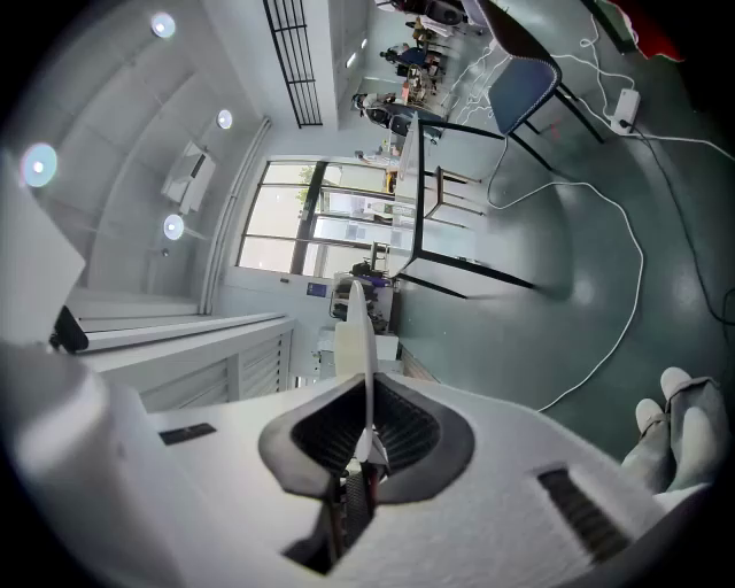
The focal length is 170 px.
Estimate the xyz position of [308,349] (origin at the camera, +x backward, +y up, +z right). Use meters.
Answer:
(-4.140, -1.511, -1.549)

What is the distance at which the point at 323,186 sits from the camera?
477.3 centimetres

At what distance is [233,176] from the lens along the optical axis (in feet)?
12.354

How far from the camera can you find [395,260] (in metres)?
1.210

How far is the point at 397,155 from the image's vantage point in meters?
3.980

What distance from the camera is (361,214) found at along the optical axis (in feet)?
15.820

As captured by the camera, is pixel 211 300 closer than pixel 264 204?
Yes

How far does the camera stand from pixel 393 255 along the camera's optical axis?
1320 mm

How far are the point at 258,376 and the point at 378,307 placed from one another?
3063 mm

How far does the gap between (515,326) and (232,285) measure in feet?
18.940

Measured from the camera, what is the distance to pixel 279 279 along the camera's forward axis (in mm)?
4198

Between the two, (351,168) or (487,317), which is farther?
(351,168)

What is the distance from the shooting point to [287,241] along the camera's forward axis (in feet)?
15.005

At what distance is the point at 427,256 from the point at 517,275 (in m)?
0.680

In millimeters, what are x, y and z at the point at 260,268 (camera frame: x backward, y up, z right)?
(-4488, 649, -3150)

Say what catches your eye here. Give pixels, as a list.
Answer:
- plate (358, 334)

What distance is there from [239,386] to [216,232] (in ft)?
13.405

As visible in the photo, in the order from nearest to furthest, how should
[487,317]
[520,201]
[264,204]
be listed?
1. [520,201]
2. [487,317]
3. [264,204]
